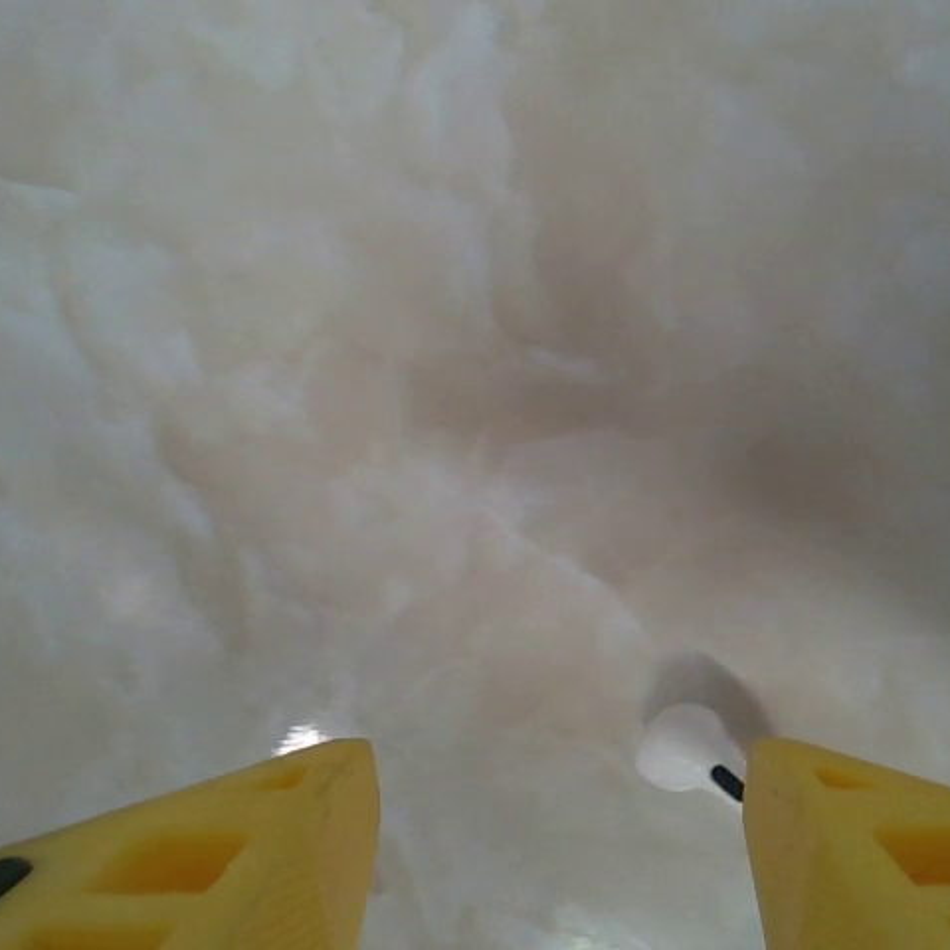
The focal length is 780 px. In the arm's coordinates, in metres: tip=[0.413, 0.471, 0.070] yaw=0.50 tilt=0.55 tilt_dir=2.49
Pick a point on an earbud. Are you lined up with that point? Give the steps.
Earbud: at (679, 747)
Going straight down, the gripper lands at: (629, 688)
Gap right in the image ≈ 0.009 m
Gap up in the image ≈ -0.011 m
Image right, in the arm's axes = (cos(yaw), sin(yaw)) = (cos(0.50), sin(0.50)) = (0.878, 0.479)
Image up, in the arm's axes = (-sin(yaw), cos(yaw)) = (-0.479, 0.878)
Move = gap right × image right + gap up × image up = 0.009 × (0.878, 0.479) + (-0.011) × (-0.479, 0.878) = (0.013, -0.005) m
Goal = tip + move = (0.413, 0.471) + (0.013, -0.005) = (0.426, 0.466) m
Distance to move = √(0.013² + (-0.005)²) = 0.014 m
Lined up (within 0.02 m)? 0.014 < 0.02, so yes
